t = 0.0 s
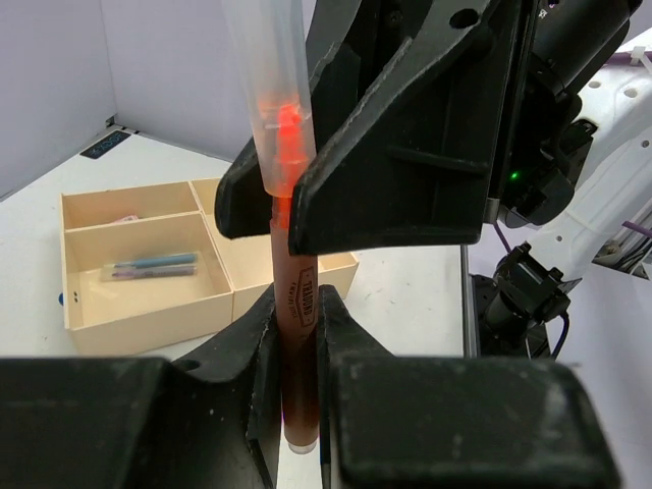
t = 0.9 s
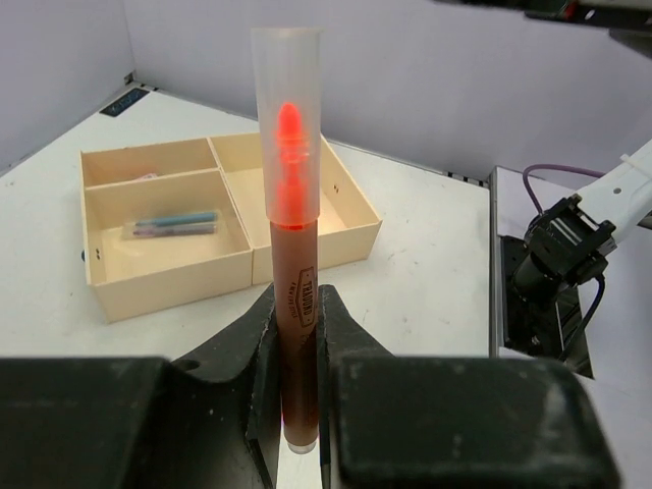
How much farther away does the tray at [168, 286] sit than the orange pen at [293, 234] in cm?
About 34.0 centimetres
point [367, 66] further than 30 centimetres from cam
Yes
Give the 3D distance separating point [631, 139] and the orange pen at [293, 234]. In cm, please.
About 78.1 centimetres
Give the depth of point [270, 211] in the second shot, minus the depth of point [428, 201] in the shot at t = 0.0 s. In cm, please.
-3.1 centimetres
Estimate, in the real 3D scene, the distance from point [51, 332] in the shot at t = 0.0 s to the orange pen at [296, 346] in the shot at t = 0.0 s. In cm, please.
About 46.0 centimetres
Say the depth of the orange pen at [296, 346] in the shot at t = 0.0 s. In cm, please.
About 10.6 centimetres
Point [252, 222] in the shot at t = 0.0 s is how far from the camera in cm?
About 10.1 centimetres
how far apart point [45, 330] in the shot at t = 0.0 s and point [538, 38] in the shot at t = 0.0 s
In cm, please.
About 52.7 centimetres
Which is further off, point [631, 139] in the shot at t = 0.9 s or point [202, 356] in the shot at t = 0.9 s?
Point [631, 139] in the shot at t = 0.9 s
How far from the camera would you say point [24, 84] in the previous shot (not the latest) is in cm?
About 61.0 centimetres
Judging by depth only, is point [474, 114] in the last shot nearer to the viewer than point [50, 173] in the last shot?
No
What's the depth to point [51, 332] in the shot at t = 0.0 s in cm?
About 44.9 centimetres
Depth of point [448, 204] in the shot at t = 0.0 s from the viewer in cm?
About 12.6 centimetres
